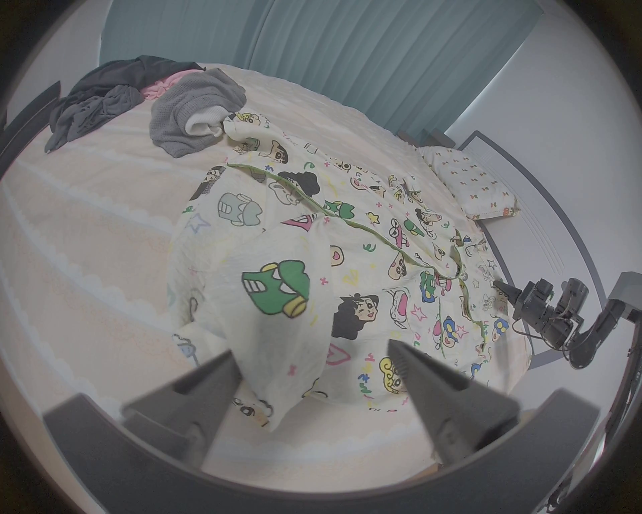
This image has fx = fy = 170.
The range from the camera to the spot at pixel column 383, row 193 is 29.5 centimeters.
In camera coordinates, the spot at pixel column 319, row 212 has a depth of 19.2 centimeters.
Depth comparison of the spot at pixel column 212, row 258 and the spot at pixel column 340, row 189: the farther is the spot at pixel column 340, row 189.
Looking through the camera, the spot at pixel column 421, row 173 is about 61.9 centimeters away.
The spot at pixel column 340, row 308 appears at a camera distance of 14.6 centimeters.
